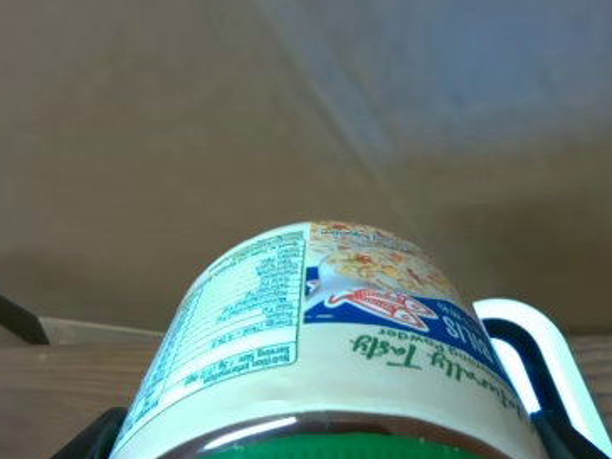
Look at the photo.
the spot at pixel (x=306, y=182) to the spot at pixel (x=404, y=21) depth separation ... 9 centimeters
the spot at pixel (x=449, y=350) range from camera ... 8 centimeters
the spot at pixel (x=527, y=439) camera range ... 7 centimeters
nearest pick (the spot at pixel (x=138, y=437), the spot at pixel (x=323, y=49)) ... The spot at pixel (x=138, y=437)
camera range to the spot at pixel (x=310, y=411) ... 6 centimeters
